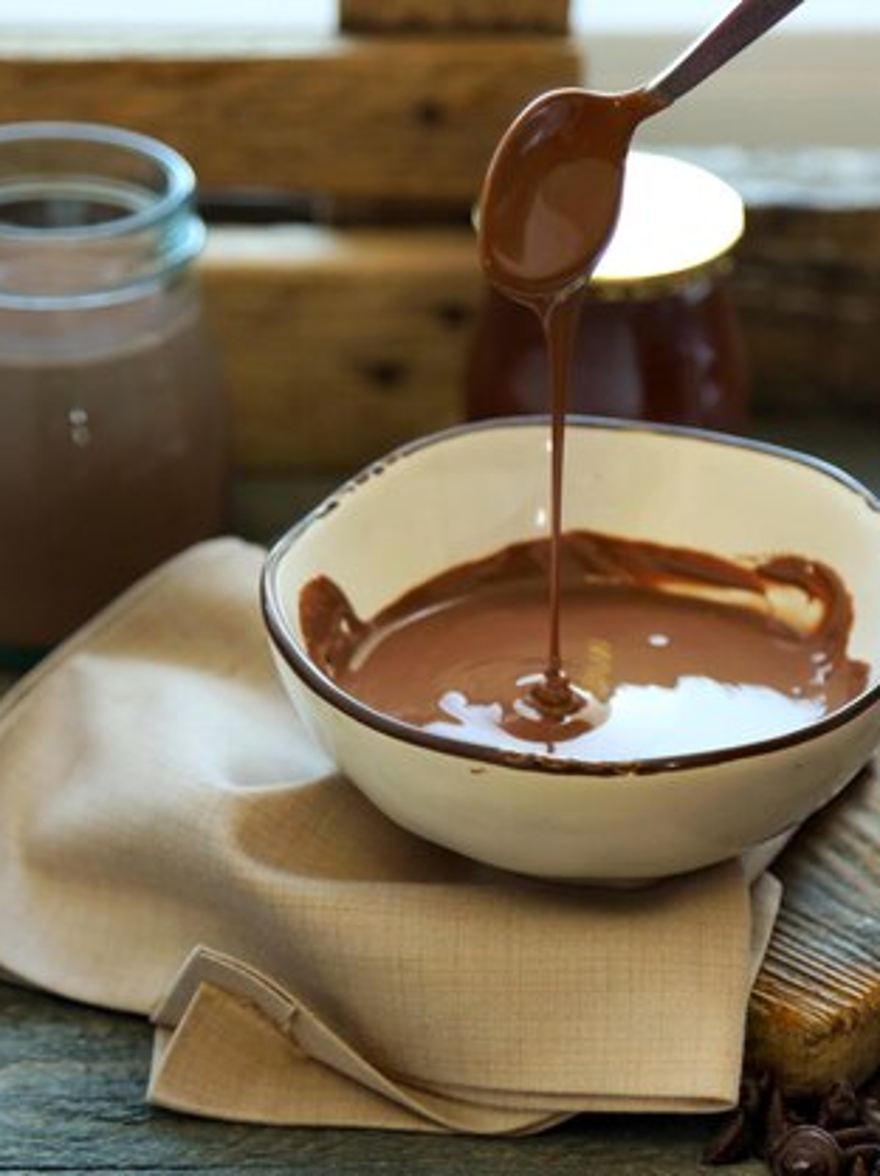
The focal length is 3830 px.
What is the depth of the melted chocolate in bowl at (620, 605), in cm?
77.9
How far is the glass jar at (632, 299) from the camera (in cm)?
86.9
